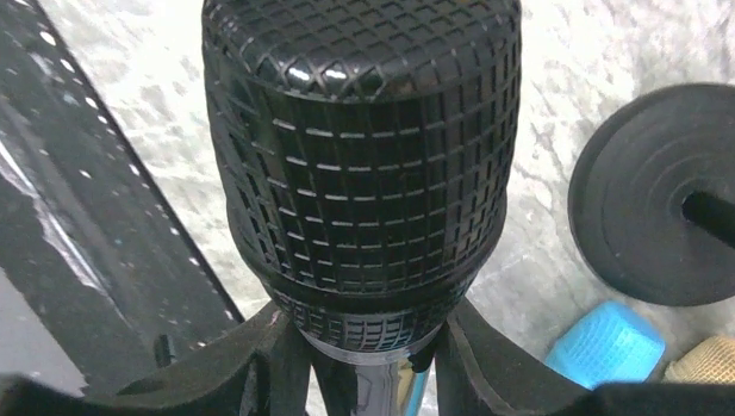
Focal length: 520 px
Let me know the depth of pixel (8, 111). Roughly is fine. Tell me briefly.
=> About 12 in.
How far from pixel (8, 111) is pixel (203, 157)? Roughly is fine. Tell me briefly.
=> About 4 in.
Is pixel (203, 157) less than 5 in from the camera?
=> nope
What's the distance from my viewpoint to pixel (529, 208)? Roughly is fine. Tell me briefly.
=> Depth: 11 in.
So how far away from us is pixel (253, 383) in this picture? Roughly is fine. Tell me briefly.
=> 3 in.
